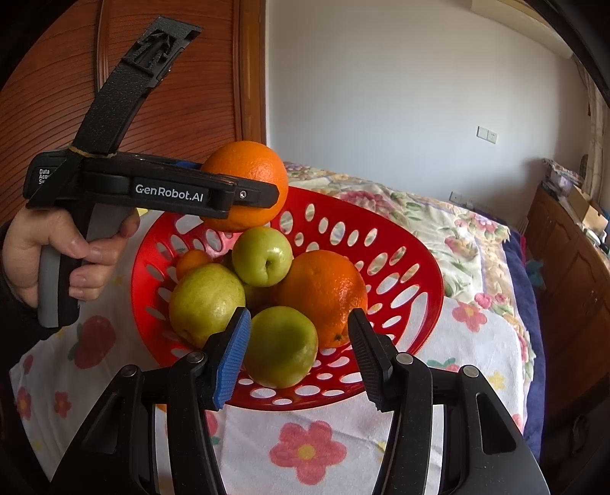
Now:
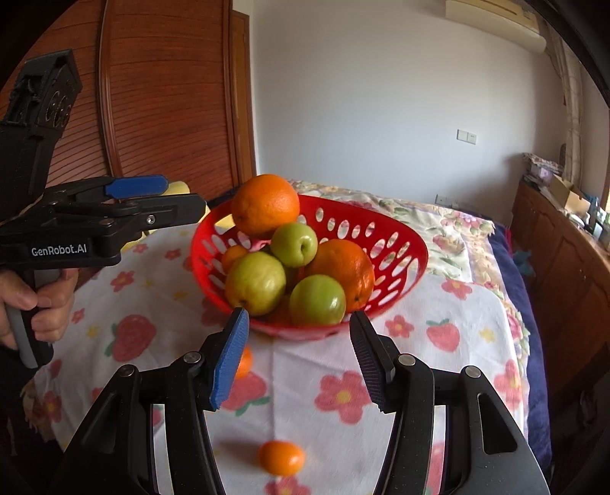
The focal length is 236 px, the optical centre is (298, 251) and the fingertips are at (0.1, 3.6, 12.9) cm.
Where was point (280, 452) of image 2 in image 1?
out of view
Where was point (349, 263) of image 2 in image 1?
[330, 291]
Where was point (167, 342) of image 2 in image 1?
[124, 353]
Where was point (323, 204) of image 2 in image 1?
[316, 199]
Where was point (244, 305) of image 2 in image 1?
[188, 335]
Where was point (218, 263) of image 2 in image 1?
[174, 272]
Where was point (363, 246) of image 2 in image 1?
[358, 259]
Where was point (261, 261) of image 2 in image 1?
[211, 281]
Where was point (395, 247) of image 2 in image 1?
[400, 267]
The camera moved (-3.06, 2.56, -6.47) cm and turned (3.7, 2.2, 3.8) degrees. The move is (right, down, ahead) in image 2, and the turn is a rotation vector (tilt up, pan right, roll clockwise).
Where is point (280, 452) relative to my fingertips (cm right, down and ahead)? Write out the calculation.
In image 1: out of view, so can't triangulate
Depth ≈ 12.3 cm
Right of the camera ≈ -1.3 cm
Down from the camera ≈ 14.5 cm
From the fingertips = (right, down, depth) - fingertips = (-1.3, 14.5, 12.3) - (0.1, 3.6, 12.9) = (-1.4, 10.9, -0.6) cm
Would the fingertips close on that exact spot? no
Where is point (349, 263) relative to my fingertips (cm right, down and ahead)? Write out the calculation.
In image 1: (330, 291)
Lens distortion: small
With the camera's turn undone = (330, 291) rotated by (-3.7, -2.2, -3.8) degrees = (324, 305)
Shift in y = 305 - 263 = 42 px
Pixels from centre = 305 - 251 = 54 px
Depth = (focal length · move down - pixels from centre · move ahead) / shift = (236 · 2.56 - 54 · (-6.47)) / 42 = (604.16 - (-349.38)) / 42 = 953.54 / 42 = 22.7 cm
Right of the camera = (x - centre x) · depth / focal length = (349 - 298) · 22.7 / 236 = 4.9 cm
Down from the camera = (y - centre y) · depth / focal length = (263 - 251) · 22.7 / 236 = 1.2 cm
From the fingertips = (right, down, depth) - fingertips = (4.9, 1.2, 22.7) - (0.1, 3.6, 12.9) = (4.8, -2.4, 9.8) cm
Would the fingertips close on that exact spot? no
